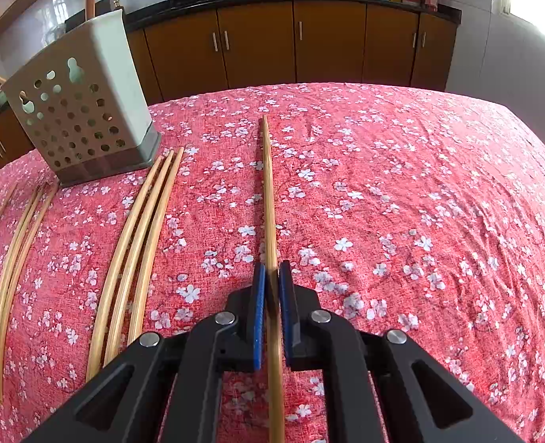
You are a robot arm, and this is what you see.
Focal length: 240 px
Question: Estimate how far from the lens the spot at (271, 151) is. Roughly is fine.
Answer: I'd say 200 mm.

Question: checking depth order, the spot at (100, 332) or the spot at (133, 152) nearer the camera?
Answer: Closer: the spot at (100, 332)

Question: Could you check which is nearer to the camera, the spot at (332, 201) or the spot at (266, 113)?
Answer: the spot at (332, 201)

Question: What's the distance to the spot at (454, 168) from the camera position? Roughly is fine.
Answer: About 179 mm from the camera.

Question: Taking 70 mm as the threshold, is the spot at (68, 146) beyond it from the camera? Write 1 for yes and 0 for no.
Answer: 1

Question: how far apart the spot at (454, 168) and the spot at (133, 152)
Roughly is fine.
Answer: About 295 mm, straight-line.

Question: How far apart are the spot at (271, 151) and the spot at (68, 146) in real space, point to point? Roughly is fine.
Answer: Estimated: 196 mm.

